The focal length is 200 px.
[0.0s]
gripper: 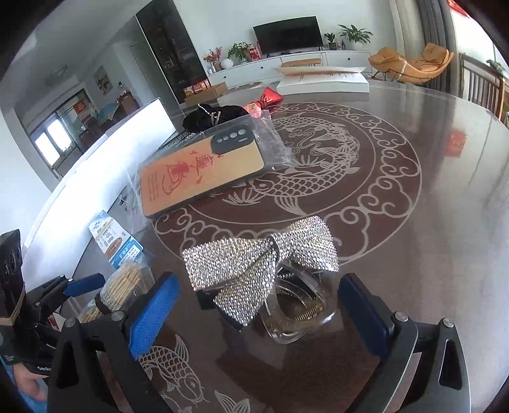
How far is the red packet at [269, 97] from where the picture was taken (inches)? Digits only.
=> 13.4
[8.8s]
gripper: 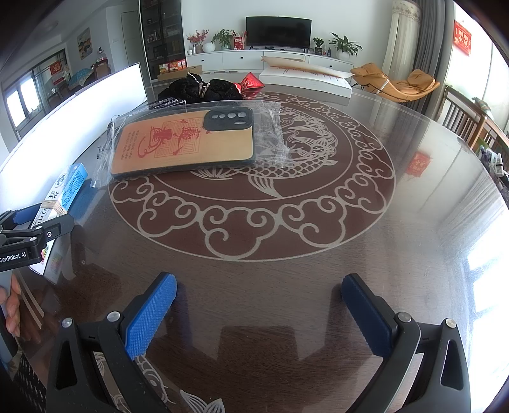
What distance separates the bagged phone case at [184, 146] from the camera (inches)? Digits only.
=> 7.0
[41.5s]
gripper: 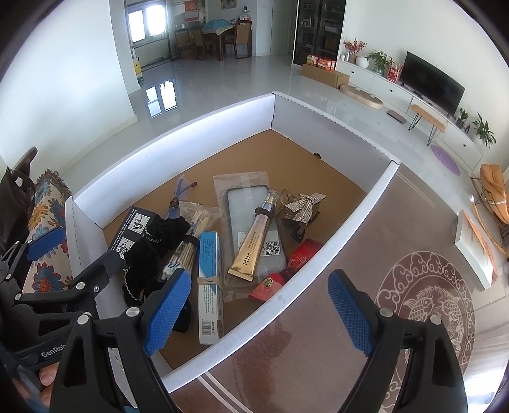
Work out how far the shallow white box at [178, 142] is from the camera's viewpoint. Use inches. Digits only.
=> 11.7
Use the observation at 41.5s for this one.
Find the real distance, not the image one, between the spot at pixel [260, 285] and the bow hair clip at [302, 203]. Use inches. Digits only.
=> 4.6
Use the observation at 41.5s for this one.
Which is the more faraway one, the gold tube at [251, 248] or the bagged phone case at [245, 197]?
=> bagged phone case
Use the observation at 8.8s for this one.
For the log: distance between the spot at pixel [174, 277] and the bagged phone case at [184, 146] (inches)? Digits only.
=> 5.1
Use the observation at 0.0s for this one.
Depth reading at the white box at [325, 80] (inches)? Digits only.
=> 12.8
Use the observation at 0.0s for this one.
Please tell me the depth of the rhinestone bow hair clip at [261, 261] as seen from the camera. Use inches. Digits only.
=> 4.2
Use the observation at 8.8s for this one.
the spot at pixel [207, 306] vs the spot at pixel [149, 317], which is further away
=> spot at pixel [207, 306]
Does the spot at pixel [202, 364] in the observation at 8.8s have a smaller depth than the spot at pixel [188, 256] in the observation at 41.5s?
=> Yes
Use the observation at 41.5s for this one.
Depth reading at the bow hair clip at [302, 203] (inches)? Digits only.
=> 10.0
